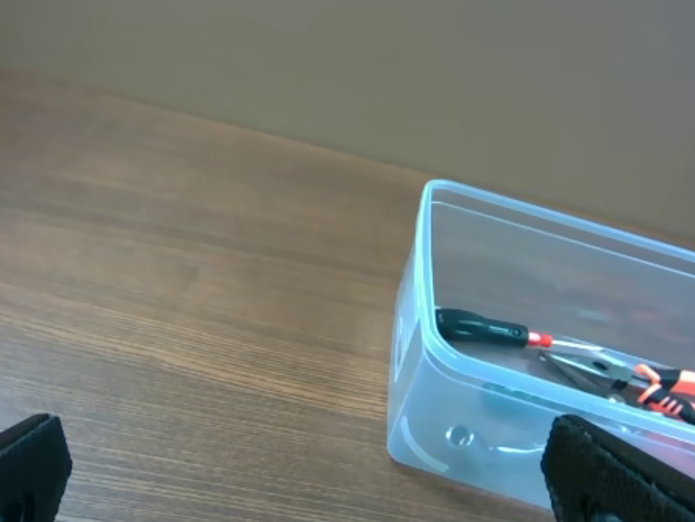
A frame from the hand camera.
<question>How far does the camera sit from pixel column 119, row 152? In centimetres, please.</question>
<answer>49.0 cm</answer>
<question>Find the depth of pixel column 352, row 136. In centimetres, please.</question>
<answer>61.9 cm</answer>
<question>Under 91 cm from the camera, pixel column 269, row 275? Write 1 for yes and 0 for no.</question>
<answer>1</answer>
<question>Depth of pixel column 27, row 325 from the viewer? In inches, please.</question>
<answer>11.6 in</answer>
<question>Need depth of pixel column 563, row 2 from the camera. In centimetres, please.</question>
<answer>52.5 cm</answer>
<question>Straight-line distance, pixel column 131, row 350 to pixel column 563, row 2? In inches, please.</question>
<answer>20.5 in</answer>
